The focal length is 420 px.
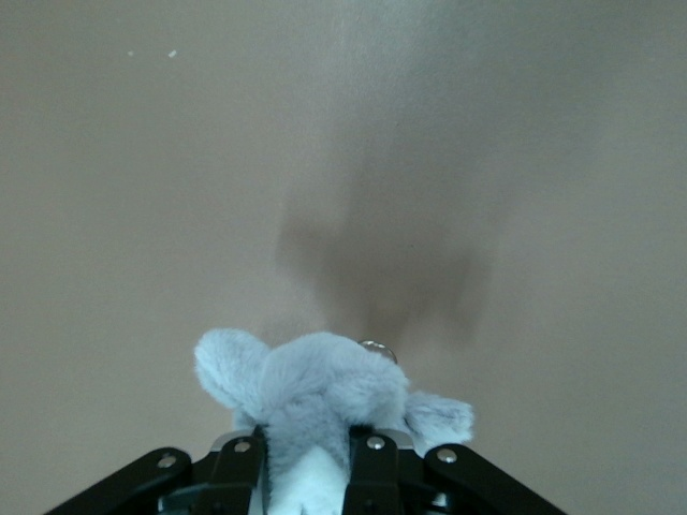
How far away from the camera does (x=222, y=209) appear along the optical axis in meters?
0.242

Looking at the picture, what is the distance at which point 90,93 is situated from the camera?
235mm

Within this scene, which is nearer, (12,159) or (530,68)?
(530,68)

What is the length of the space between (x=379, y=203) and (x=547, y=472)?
19.6cm

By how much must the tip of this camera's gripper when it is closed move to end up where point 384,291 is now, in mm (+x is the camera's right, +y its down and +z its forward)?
(33, -41, 78)

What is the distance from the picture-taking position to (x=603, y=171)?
0.214 meters

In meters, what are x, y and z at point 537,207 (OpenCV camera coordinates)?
(0.103, -0.028, 0.222)

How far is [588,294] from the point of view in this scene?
230mm

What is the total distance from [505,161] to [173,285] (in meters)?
0.206

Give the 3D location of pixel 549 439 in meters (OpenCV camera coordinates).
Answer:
(0.123, 0.109, 0.249)

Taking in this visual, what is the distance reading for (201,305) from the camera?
25.6cm

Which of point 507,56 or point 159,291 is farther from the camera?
point 159,291

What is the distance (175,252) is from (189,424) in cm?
11.8

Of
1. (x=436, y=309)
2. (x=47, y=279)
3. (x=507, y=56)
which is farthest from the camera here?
(x=47, y=279)

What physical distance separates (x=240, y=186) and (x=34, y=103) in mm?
131

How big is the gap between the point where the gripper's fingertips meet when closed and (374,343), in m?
0.090

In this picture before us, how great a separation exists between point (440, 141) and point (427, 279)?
7.6 cm

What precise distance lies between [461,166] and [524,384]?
0.439 ft

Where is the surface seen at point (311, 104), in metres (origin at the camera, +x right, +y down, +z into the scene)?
(-0.018, -0.083, 0.223)

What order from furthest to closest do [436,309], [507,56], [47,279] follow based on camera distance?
1. [47,279]
2. [436,309]
3. [507,56]

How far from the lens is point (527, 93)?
0.210 metres

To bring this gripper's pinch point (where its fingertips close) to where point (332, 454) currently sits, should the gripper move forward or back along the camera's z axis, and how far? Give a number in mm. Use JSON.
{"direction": "back", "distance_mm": 42}

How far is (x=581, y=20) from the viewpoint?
0.200 m

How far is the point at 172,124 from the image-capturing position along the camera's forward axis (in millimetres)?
234

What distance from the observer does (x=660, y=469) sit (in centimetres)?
24.5

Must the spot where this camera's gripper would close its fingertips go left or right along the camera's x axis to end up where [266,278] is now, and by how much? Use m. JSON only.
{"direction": "left", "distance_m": 0.036}
